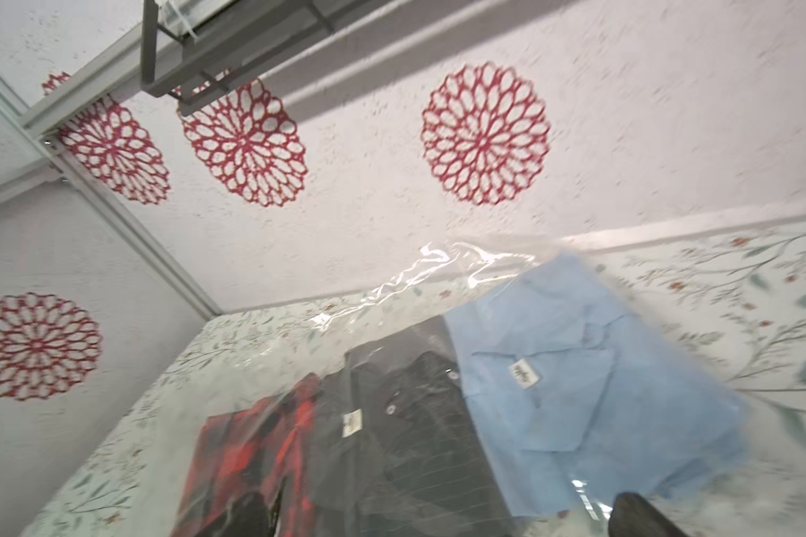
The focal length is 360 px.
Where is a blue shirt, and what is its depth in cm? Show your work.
Position in the image: (621, 418)
Edge pixels: (478, 434), (679, 351)
Size in pixels = sqrt((679 - 478)^2 + (434 - 351)^2) = 217 px
Physical size: about 20.0 cm
Distance = focal length * physical size / size in pixels = 360 * 20.0 / 217 = 33.2 cm
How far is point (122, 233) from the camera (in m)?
0.730
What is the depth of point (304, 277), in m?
0.728
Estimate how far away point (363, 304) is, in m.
0.625
